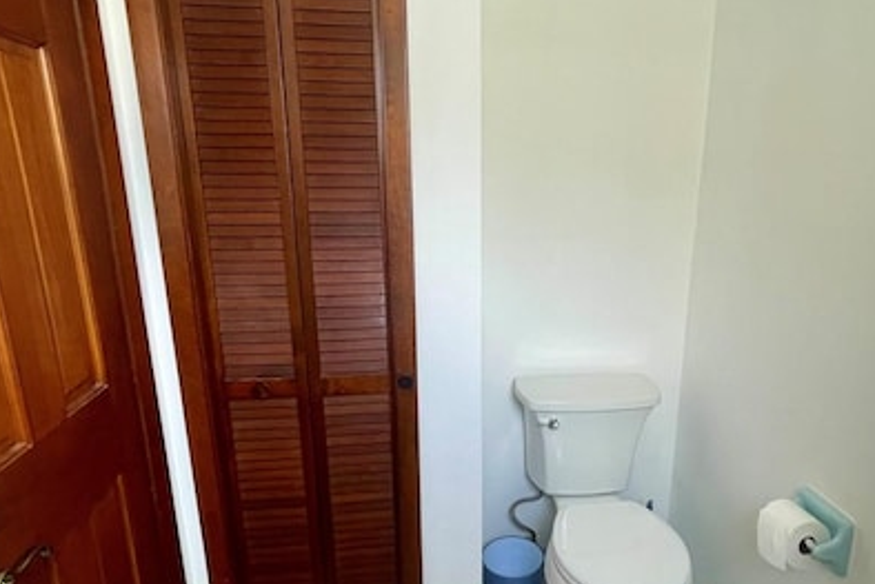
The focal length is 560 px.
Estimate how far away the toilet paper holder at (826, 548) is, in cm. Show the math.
Opposite edges: (800, 488), (846, 575)
Actual size ~ 21.4 cm
Size in pixels = sqrt((846 - 800)**2 + (575 - 488)**2) = 98 px
Depth = focal length * actual size / size in pixels = 560 * 21.4 / 98 = 122.3 cm
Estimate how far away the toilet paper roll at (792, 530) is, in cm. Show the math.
Opposite edges: (758, 511), (810, 558)
Actual size ~ 15.8 cm
Size in pixels = sqrt((810 - 758)**2 + (558 - 511)**2) = 70 px
Depth = focal length * actual size / size in pixels = 560 * 15.8 / 70 = 126.4 cm
